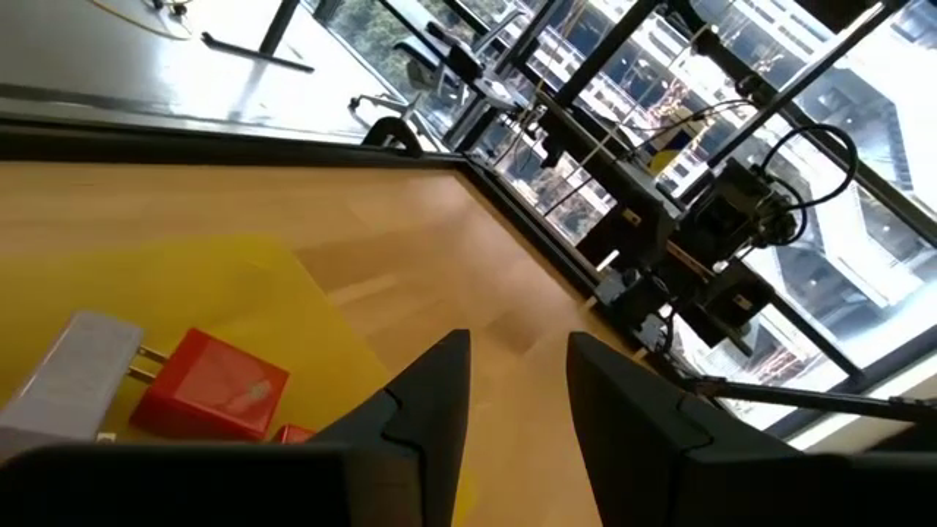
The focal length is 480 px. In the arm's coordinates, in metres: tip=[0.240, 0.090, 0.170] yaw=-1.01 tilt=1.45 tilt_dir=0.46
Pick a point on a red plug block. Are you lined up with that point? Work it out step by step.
Red plug block: at (213, 394)
Going straight down, the gripper lands: below the picture
Error right in the picture ≈ -0.046 m
Error up in the picture ≈ 0.081 m
Picture right, in the arm's axes = (cos(yaw), sin(yaw)) = (cos(-1.01), sin(-1.01)) = (0.532, -0.847)
Picture up, in the arm's axes = (-sin(yaw), cos(yaw)) = (0.847, 0.532)
Move = error right · picture right + error up · picture up = -0.046 · (0.532, -0.847) + 0.081 · (0.847, 0.532) = (0.044, 0.082) m
Target = tip + move = (0.240, 0.090) + (0.044, 0.082) = (0.284, 0.172) m
Length of the move = √(0.044² + 0.082²) = 0.093 m
Lined up (within 0.02 m)? 0.093 ≥ 0.02, so no
